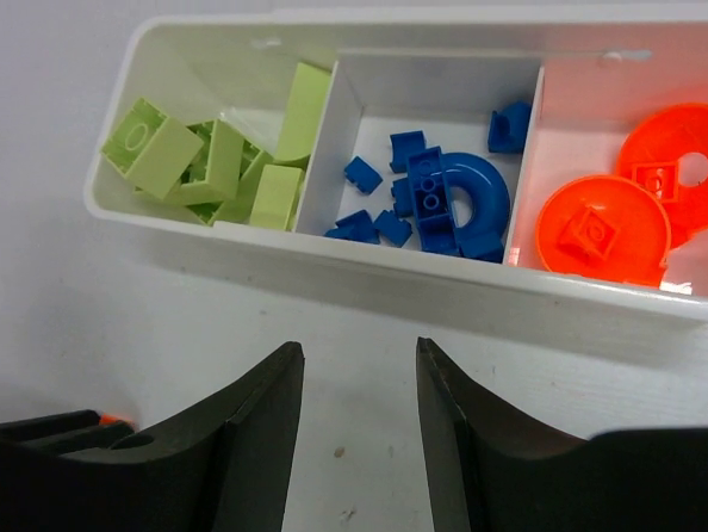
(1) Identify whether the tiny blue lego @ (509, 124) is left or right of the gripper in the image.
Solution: Right.
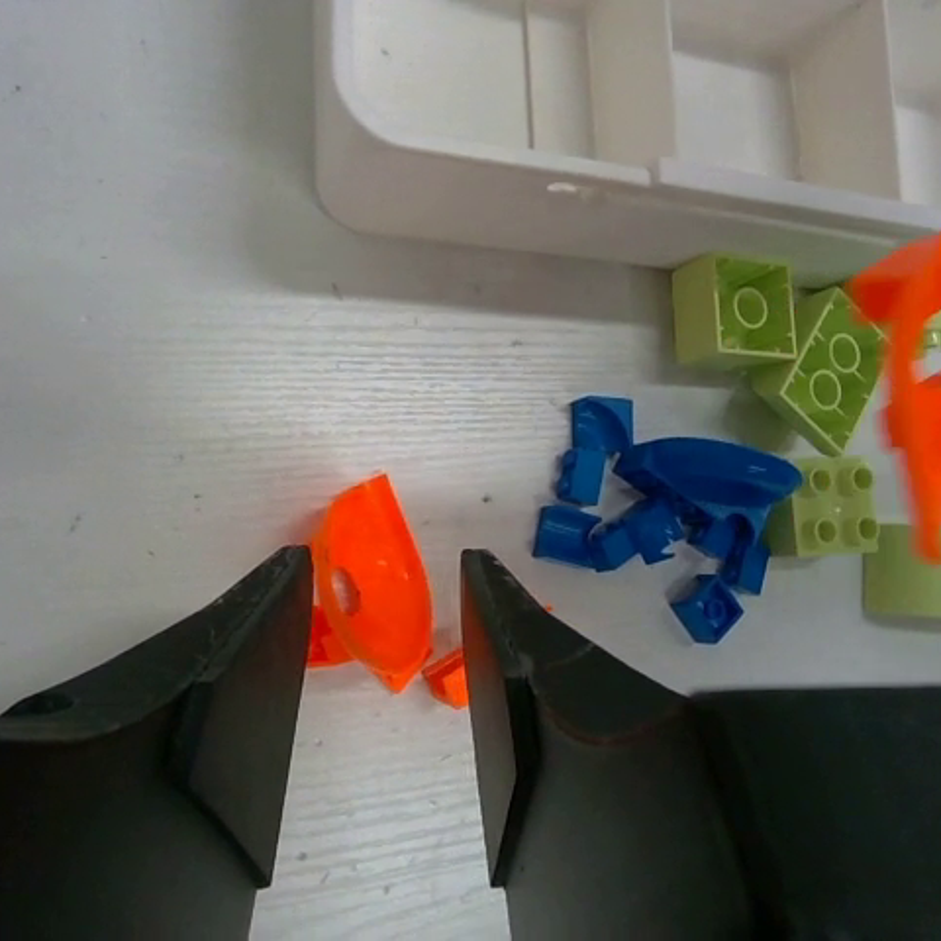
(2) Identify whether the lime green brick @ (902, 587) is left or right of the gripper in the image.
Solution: Right.
